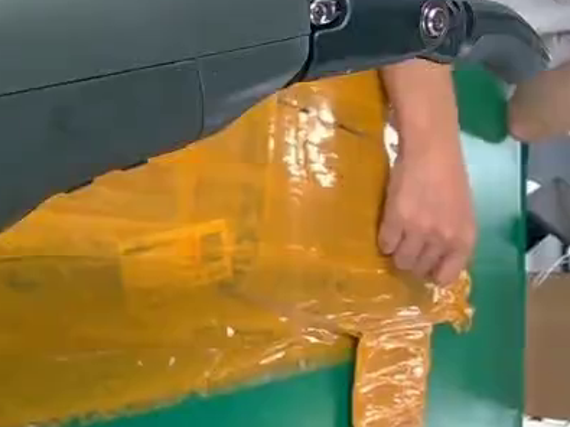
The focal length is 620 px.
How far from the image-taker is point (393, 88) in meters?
0.491

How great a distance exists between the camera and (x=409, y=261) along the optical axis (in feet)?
1.645

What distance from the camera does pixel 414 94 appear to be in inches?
18.97

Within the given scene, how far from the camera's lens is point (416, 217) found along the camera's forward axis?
486 millimetres

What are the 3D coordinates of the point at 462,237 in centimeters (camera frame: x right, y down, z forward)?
(14.8, 2.0, 50.2)

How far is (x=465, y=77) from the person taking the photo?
2.195 ft

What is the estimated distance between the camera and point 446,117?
0.492 metres

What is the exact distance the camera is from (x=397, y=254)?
500 mm

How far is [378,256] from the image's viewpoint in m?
0.502

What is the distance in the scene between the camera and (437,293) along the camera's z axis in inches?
22.92
